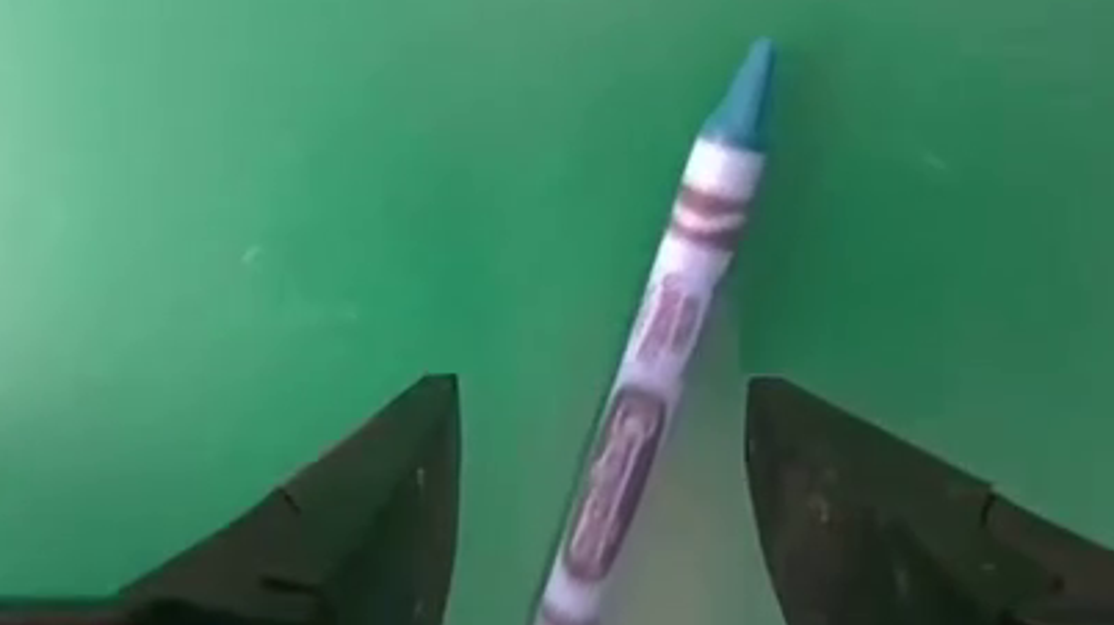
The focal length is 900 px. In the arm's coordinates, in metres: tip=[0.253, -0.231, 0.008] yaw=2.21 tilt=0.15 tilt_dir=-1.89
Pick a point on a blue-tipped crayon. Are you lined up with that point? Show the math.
Blue-tipped crayon: at (642, 377)
Where the gripper would land: (607, 406)
Error right in the image ≈ 0.004 m
Error up in the image ≈ 0.004 m
Image right, in the arm's axes = (cos(yaw), sin(yaw)) = (cos(2.21), sin(2.21)) = (-0.597, 0.803)
Image up, in the arm's axes = (-sin(yaw), cos(yaw)) = (-0.803, -0.597)
Move = error right × image right + error up × image up = 0.004 × (-0.597, 0.803) + 0.004 × (-0.803, -0.597) = (-0.006, 0.001) m
New position = tip + move = (0.253, -0.231) + (-0.006, 0.001) = (0.247, -0.230) m
Distance to move = √((-0.006)² + 0.001²) = 0.006 m
Lined up (within 0.02 m)? 0.006 < 0.02, so yes
